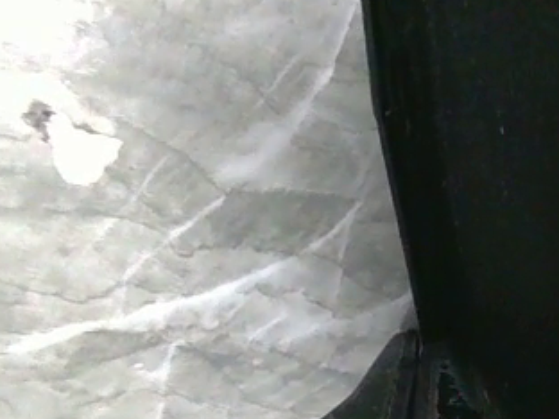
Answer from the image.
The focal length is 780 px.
### What distance separates the empty phone case @ 540,187 from the camera?
about 96mm

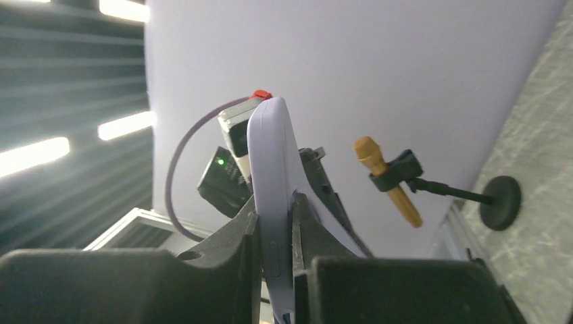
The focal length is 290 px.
### What distance separates the cased phone @ 270,156 from the camera?
about 99mm

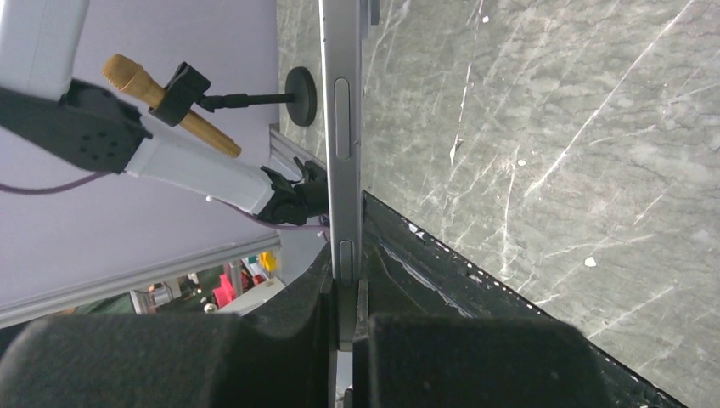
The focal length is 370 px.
### What distance separates the phone @ 341,127 from the camera?
about 90mm

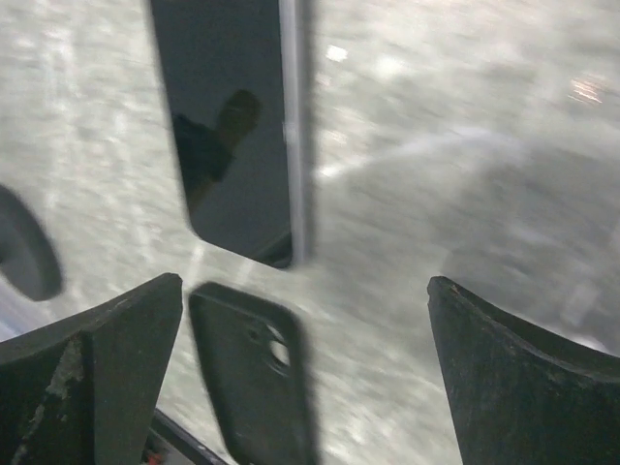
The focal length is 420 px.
### What distance separates the case @ 255,378 from the camera?
about 251mm

